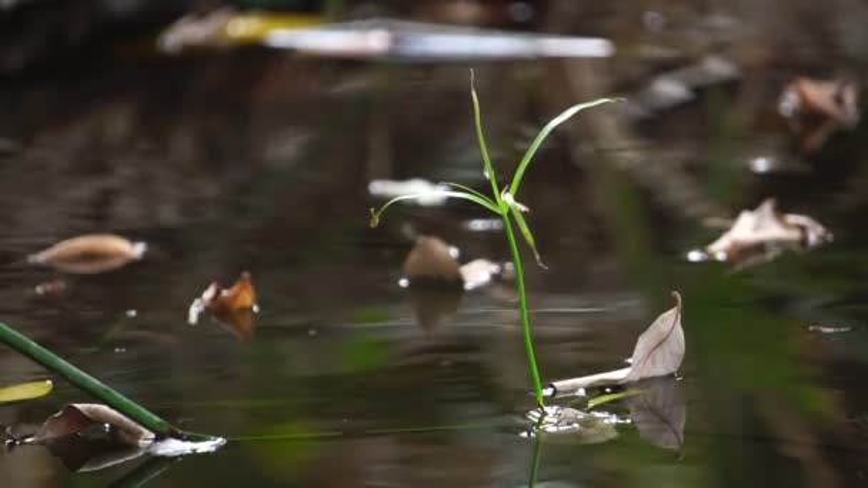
Query: How long is the green stem located at (524, 310) from one end to the other?
Result: About 6.4 cm.
Query: i need the depth for the green seedling located at (504, 211)
Result: About 73.6 cm.
Query: If I'm looking through this camera, how far away is the green stem located at (524, 310)?
Result: About 74.4 cm.
Query: How far off is the small leaf fragment located at (644, 356) from whoever took this picture?
Result: About 78.6 cm.
Query: What is the longest measurement of the green seedling located at (504, 211)?
Result: About 10.8 cm.
